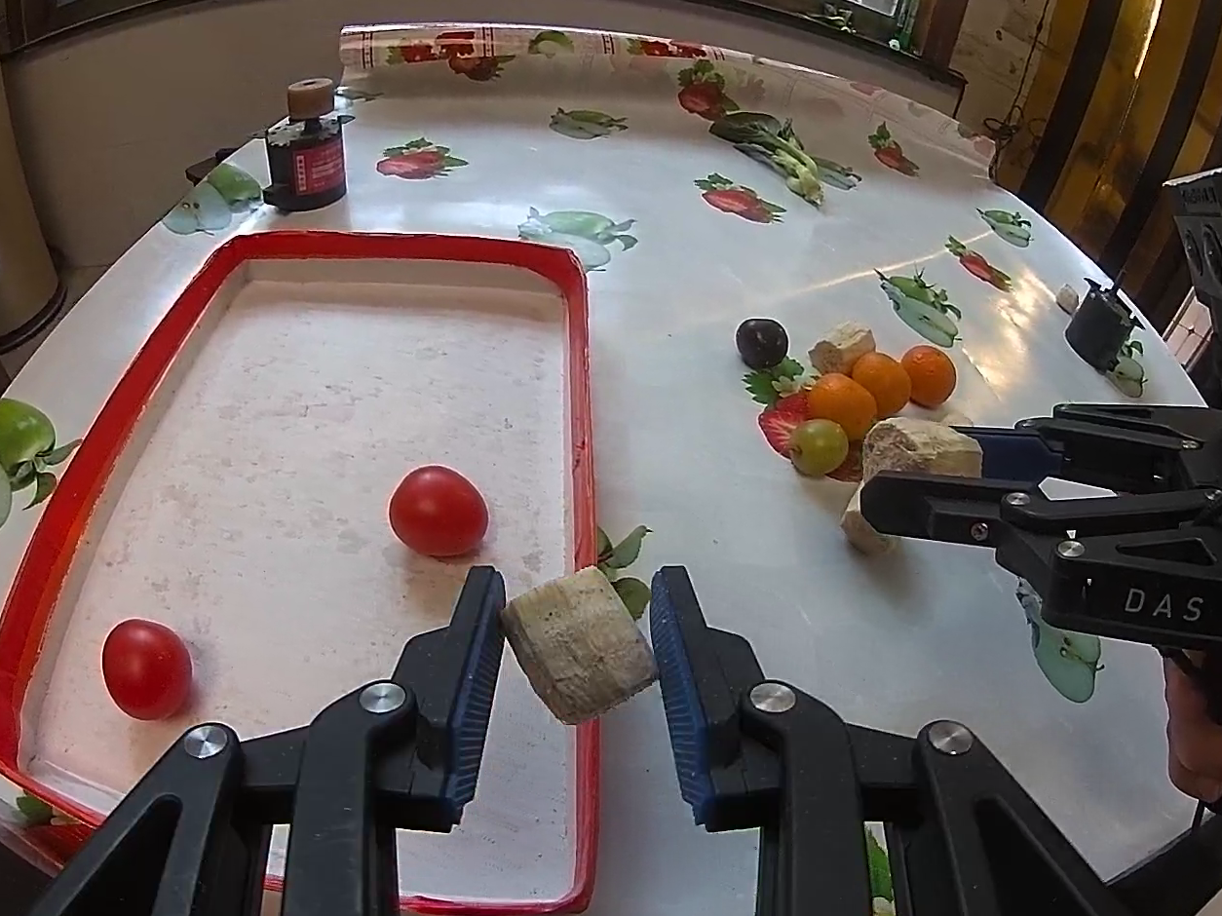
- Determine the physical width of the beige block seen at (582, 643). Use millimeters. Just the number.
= 23
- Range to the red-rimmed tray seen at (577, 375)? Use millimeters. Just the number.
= 261
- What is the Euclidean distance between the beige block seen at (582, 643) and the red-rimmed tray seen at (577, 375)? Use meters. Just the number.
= 0.169
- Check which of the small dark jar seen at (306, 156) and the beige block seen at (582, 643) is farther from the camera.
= small dark jar
